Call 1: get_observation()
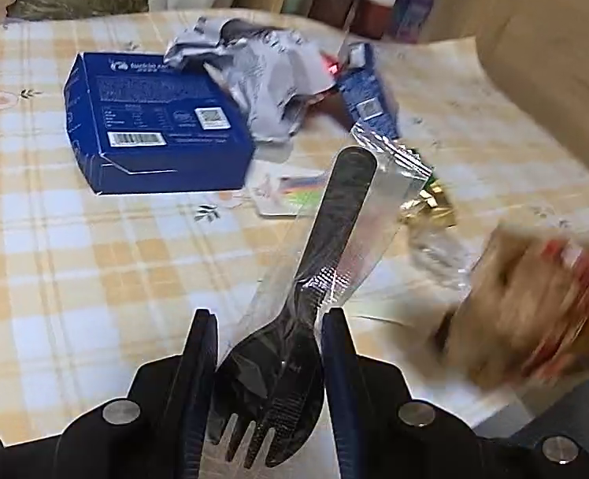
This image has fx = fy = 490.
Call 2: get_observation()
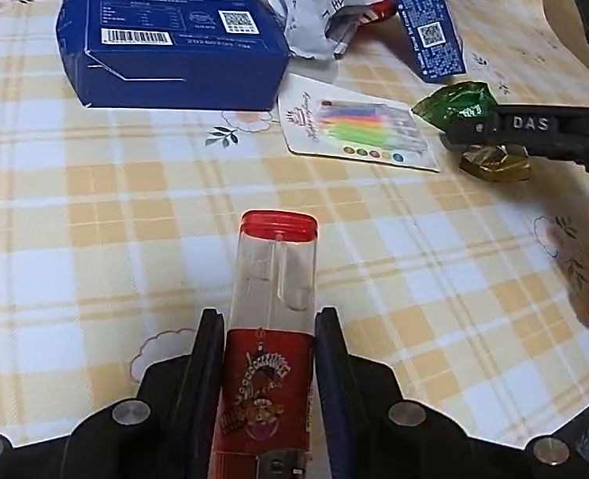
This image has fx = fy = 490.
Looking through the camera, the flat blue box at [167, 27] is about 25 cm away.
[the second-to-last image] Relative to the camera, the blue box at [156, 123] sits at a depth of 33 cm.
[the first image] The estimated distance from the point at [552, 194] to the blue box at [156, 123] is 50 cm.
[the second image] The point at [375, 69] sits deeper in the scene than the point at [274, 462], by 27 cm.
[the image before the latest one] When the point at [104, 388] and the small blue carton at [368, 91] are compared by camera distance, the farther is the small blue carton at [368, 91].
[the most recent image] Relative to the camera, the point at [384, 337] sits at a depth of 22 cm.
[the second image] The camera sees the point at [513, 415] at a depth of 21 cm.
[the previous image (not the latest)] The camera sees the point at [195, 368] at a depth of 9 cm.
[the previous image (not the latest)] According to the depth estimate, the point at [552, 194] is 57 cm from the camera.
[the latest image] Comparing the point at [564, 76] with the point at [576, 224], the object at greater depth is the point at [564, 76].
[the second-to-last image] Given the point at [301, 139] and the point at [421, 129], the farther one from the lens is the point at [421, 129].
